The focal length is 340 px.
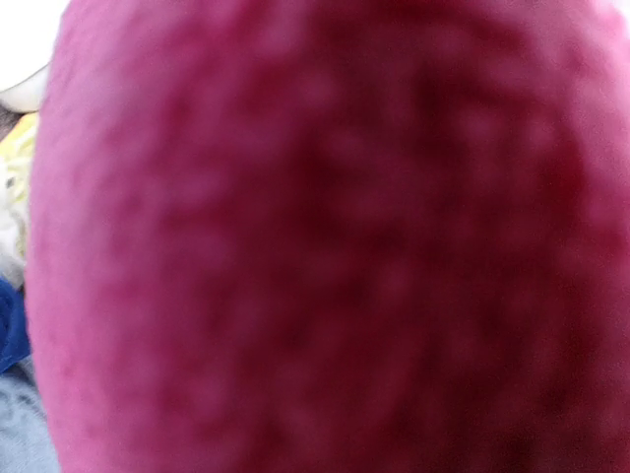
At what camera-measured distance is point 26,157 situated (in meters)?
0.251

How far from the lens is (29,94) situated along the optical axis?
9.40 inches
